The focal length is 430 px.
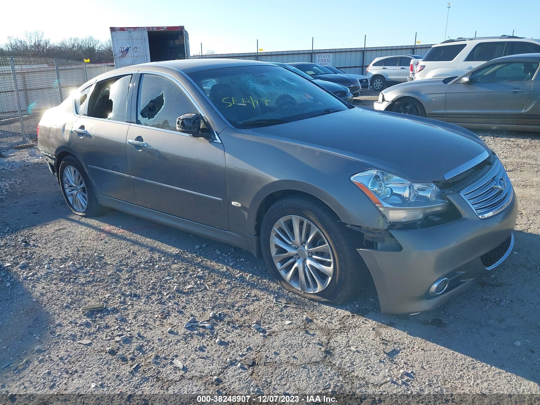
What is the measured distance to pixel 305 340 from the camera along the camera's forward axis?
9.32 feet

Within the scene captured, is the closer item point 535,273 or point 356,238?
point 356,238

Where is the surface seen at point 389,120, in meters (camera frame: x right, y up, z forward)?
(1.04, 0.72, 3.79)

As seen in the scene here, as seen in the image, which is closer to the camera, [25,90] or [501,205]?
[501,205]

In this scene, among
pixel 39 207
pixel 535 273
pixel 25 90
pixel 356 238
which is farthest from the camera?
pixel 25 90

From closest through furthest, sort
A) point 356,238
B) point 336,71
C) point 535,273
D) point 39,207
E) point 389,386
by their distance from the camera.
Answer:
point 389,386
point 356,238
point 535,273
point 39,207
point 336,71

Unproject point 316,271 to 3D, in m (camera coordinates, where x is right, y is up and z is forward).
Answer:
(0.34, -0.50, 3.16)

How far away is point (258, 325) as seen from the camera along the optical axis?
3.02m

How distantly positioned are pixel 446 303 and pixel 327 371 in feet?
3.68

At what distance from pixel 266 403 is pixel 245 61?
3.50 m

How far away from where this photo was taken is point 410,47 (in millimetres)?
24312

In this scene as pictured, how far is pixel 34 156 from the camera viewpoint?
28.5 feet

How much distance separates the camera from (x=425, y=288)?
2.72 metres

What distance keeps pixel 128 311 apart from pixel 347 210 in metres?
1.81

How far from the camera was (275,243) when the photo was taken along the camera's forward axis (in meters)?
3.30

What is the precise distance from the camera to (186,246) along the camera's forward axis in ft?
14.1

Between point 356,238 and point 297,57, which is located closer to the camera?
point 356,238

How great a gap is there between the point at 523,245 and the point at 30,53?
49.4 metres

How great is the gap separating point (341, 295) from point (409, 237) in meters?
0.67

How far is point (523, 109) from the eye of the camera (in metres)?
7.94

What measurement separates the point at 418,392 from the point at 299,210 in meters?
1.34

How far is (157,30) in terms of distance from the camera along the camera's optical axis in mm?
16688

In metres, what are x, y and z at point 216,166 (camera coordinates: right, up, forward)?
(-0.43, 0.29, 3.49)
